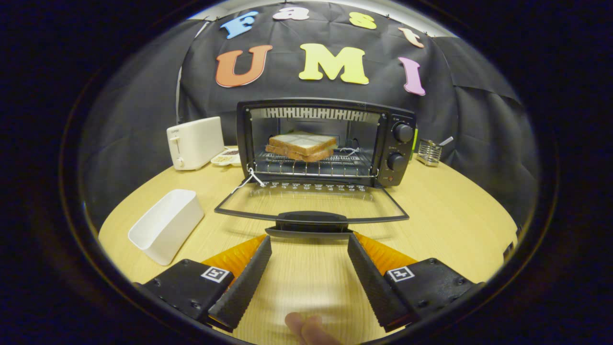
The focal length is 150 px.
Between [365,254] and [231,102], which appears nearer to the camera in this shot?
[365,254]

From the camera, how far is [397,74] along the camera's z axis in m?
0.563

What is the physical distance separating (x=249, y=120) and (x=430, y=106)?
1.000 meters

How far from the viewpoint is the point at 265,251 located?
0.383ft

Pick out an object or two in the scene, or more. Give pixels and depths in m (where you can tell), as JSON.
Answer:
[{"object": "door handle", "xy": [311, 224], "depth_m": 0.151}, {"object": "wire rack", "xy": [311, 167]}, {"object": "white toaster", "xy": [194, 143], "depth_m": 0.329}, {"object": "small dish", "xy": [225, 158], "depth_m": 0.423}, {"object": "wire holder", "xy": [428, 152]}, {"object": "black toaster oven", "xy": [400, 144], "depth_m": 0.245}]

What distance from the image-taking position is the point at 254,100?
0.709 ft

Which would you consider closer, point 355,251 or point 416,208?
point 355,251

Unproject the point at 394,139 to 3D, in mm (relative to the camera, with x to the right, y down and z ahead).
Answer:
(150, -72, 242)

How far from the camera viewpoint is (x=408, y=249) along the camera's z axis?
0.504 ft

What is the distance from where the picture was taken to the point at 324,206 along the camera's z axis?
0.252m

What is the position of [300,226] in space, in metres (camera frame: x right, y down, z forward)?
(-0.012, 0.063, 0.156)

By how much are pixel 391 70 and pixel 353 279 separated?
3.221ft

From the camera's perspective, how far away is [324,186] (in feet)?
1.050

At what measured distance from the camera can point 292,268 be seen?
5.34 inches

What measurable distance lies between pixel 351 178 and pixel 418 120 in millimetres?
761

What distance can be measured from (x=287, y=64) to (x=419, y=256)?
89.0 cm

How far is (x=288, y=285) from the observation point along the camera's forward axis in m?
0.111
